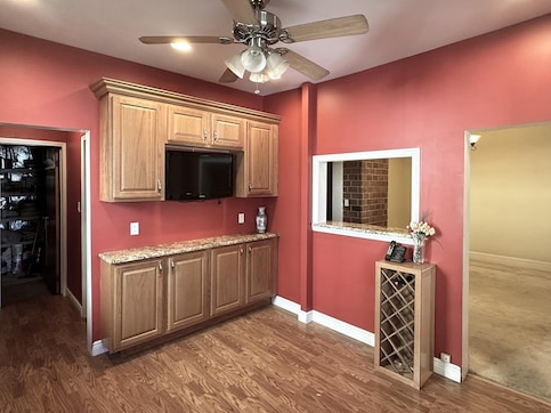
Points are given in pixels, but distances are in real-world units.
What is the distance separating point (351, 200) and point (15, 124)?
3.64 metres

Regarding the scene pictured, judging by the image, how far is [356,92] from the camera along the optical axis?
3.34 m

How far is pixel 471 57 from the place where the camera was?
247cm

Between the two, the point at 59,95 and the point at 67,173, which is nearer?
the point at 59,95

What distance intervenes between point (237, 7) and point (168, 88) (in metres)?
2.16

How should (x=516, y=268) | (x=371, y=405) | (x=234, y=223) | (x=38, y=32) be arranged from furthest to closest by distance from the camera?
(x=516, y=268), (x=234, y=223), (x=38, y=32), (x=371, y=405)

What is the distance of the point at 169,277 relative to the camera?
3.24m

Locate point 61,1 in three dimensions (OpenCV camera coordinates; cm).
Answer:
(-139, -134, 232)

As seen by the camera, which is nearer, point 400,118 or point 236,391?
point 236,391

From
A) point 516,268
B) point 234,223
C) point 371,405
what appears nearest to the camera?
point 371,405

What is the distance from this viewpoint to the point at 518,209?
5.64 m

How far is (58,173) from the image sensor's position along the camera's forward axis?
4940 mm

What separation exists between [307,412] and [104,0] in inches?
122

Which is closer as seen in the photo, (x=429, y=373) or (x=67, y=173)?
(x=429, y=373)

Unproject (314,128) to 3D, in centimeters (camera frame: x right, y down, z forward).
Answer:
(47, -91, 379)

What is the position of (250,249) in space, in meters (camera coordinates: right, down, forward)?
(-0.29, 0.52, 3.91)

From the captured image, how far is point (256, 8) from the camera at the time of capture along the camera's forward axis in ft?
6.76

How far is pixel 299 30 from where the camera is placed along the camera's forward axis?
179cm

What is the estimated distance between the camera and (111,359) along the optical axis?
9.99 ft

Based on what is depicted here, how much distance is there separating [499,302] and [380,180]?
2.36 meters

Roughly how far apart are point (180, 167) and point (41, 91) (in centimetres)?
122

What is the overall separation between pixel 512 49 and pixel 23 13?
3507mm

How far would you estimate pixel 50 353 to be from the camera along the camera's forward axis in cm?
318
